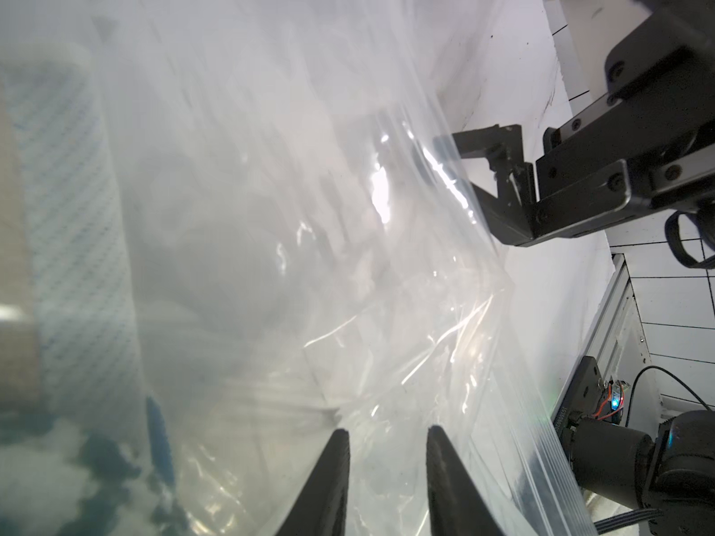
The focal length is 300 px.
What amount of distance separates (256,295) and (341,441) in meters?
0.075

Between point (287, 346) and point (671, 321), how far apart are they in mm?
587

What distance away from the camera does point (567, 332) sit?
1.048 feet

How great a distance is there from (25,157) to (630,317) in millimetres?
627

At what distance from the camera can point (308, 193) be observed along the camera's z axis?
156 millimetres

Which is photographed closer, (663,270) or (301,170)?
(301,170)

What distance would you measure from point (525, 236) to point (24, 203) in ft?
0.658

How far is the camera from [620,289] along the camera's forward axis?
41.5 centimetres

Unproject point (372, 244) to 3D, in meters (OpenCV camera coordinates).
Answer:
(0.010, -0.013, 0.176)

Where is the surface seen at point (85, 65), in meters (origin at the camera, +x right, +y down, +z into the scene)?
(-0.096, -0.067, 0.113)

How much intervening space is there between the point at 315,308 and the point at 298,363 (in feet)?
0.084

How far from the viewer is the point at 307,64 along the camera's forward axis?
0.162 meters

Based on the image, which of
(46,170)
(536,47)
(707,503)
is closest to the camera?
(46,170)

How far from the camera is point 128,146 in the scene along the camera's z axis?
0.118 meters

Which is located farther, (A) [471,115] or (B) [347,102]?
(A) [471,115]

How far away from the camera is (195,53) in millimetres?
134

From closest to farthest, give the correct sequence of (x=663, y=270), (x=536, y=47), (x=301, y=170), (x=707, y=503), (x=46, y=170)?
(x=46, y=170) < (x=301, y=170) < (x=707, y=503) < (x=536, y=47) < (x=663, y=270)

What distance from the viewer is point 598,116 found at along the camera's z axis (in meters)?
0.137

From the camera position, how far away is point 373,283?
0.172 metres

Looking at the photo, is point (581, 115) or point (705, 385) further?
point (705, 385)

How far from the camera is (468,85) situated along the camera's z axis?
0.794ft

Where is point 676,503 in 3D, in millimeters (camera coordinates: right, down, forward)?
(233, 161, 203)

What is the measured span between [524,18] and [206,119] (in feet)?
1.133
